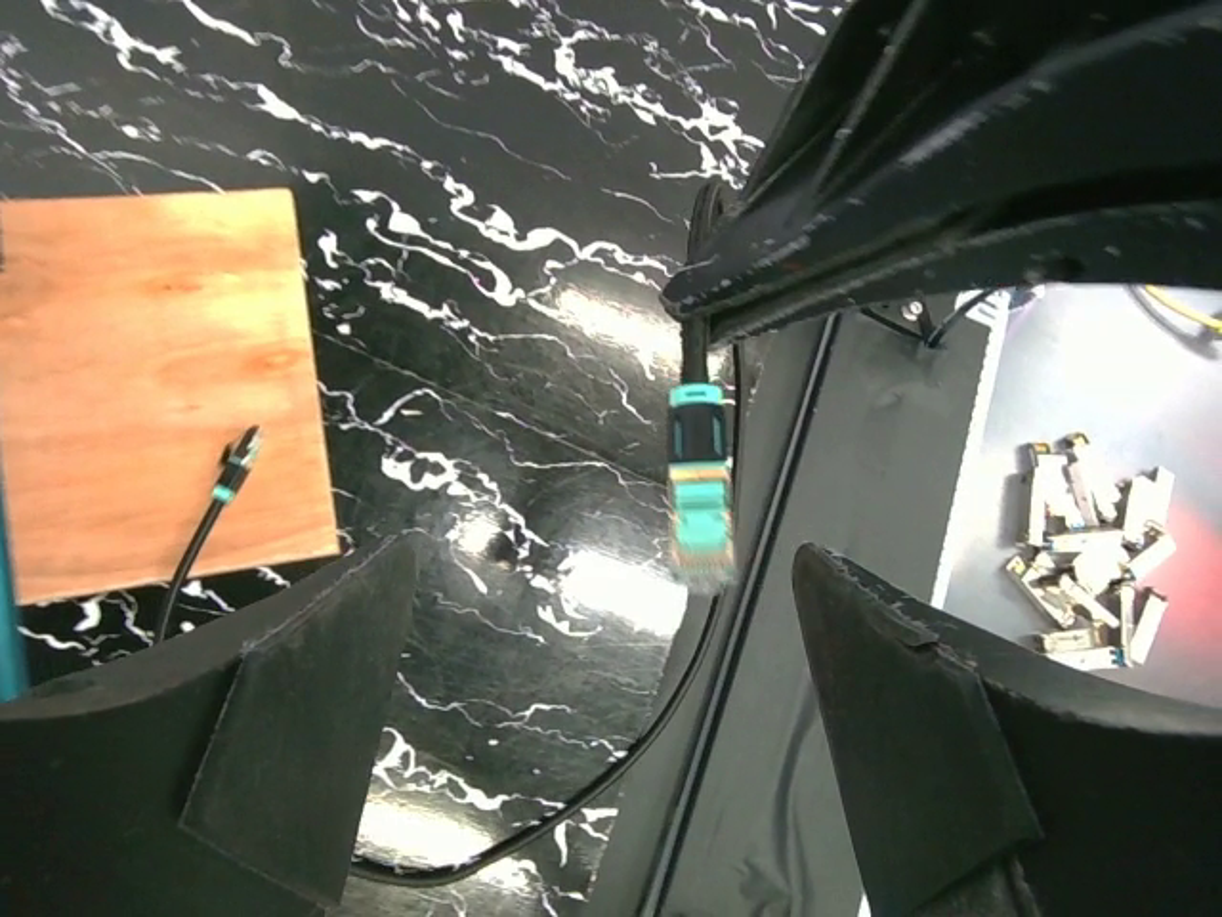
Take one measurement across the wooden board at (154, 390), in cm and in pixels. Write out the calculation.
Actual size ≈ 21.3 cm
Edge pixels: (129, 197), (177, 563)
Apparent size = sqrt((177 - 129)^2 + (563 - 197)^2) = 369 px
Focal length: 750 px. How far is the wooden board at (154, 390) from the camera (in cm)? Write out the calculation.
Depth = focal length * actual size / apparent size = 750 * 21.3 / 369 = 43.3 cm
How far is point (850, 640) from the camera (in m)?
0.118
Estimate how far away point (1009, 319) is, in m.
0.571
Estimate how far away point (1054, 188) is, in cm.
12.6
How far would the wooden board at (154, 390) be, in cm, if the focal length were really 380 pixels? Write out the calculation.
Depth = focal length * actual size / apparent size = 380 * 21.3 / 369 = 21.9 cm
